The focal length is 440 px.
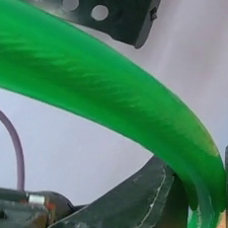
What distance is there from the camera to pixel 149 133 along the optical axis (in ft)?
0.276

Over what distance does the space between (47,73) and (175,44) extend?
0.719 metres

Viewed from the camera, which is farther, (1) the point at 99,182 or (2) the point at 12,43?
(1) the point at 99,182

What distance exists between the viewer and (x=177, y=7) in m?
0.763

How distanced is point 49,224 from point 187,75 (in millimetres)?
581

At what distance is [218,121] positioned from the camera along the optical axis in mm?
812

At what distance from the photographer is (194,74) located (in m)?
0.786

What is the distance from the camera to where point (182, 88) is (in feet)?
2.554

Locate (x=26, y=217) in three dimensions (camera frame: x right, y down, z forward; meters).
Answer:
(-0.042, 0.052, 0.241)

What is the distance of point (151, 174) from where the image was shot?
0.358 feet

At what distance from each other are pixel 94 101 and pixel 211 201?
52 mm

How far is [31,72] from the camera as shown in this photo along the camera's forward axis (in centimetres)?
6.7

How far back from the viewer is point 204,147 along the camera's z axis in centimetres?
9.6

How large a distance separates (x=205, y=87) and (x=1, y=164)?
363 mm

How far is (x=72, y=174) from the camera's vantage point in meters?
0.718

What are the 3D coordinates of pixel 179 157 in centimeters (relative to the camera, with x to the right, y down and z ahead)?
(1.4, 0.9, 9.3)

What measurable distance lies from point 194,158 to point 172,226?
0.058 feet

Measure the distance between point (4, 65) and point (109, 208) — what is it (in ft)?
0.123

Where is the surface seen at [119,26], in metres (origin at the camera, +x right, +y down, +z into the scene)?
(0.009, -0.119, 0.607)
